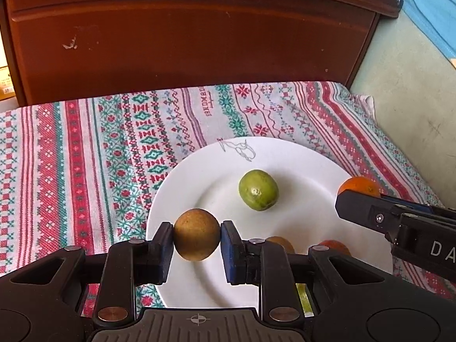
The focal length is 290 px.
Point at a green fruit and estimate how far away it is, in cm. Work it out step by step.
Pixel: (258, 190)
Edges: (244, 175), (273, 205)
Size in the image = √((273 − 244)² + (205 − 175)²) = 42 px
Actual size ≈ 3.2 cm
Depth = focal length × actual size ÷ size in the image = 290 × 3.2 ÷ 42 = 22.1 cm
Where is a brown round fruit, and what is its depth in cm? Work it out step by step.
Pixel: (197, 233)
Edges: (197, 208), (197, 261)
Size in the image = 261 − 208 = 53 px
Actual size ≈ 2.7 cm
Depth = focal length × actual size ÷ size in the image = 290 × 2.7 ÷ 53 = 14.8 cm
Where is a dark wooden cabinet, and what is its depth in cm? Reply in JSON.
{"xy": [183, 17], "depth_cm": 26.1}
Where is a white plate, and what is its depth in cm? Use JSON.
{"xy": [301, 162], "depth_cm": 26.6}
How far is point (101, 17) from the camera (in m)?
0.240
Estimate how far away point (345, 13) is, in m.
0.292
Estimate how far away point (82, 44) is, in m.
0.254
